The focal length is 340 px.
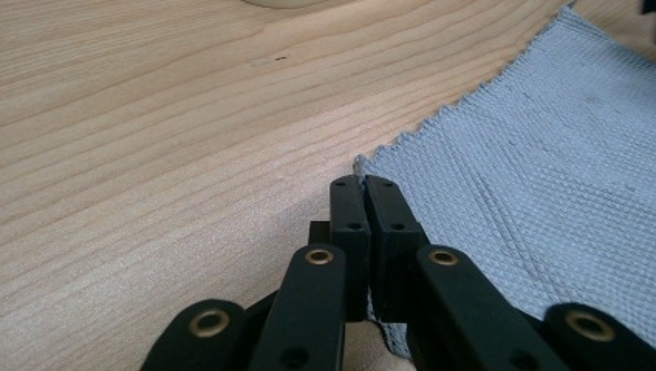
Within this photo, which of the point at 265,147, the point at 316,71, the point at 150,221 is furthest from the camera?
the point at 316,71

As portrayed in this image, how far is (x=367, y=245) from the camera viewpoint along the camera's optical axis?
0.247 ft

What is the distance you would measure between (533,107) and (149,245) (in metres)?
0.170

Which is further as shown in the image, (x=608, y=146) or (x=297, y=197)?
(x=608, y=146)

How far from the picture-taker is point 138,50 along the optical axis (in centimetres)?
13.6

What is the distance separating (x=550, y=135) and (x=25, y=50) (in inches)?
8.40

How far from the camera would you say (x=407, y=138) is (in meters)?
0.125

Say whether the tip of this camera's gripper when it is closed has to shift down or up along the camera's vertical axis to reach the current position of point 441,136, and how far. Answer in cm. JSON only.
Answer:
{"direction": "up", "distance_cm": 2.5}

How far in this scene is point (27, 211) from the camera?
9.5 centimetres

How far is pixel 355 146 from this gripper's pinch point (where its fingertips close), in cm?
2.7

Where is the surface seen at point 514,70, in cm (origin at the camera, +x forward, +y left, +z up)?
(17.3, -9.7, 6.0)

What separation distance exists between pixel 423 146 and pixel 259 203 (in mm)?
62

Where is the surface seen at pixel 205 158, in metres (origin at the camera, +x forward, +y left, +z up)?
(0.115, 0.042, 0.009)

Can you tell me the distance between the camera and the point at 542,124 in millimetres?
149

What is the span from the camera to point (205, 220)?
10.3 centimetres

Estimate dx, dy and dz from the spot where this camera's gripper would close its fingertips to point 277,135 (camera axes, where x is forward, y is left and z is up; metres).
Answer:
(0.013, 0.029, 0.025)

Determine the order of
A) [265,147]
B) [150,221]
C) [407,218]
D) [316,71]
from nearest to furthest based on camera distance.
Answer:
[407,218] < [150,221] < [265,147] < [316,71]

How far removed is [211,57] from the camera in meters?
0.141

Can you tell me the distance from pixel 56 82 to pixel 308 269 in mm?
122

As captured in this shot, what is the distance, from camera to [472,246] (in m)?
0.098

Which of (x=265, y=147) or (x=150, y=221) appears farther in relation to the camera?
(x=265, y=147)

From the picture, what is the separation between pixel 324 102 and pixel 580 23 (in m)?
0.184

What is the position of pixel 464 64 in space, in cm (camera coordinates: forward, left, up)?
(16.9, -7.0, 6.1)

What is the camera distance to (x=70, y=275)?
0.088 meters

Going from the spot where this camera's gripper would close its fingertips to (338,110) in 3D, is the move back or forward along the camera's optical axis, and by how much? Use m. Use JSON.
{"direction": "forward", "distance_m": 0.024}

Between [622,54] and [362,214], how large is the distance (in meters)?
0.220

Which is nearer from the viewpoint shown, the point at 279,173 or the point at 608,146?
the point at 279,173
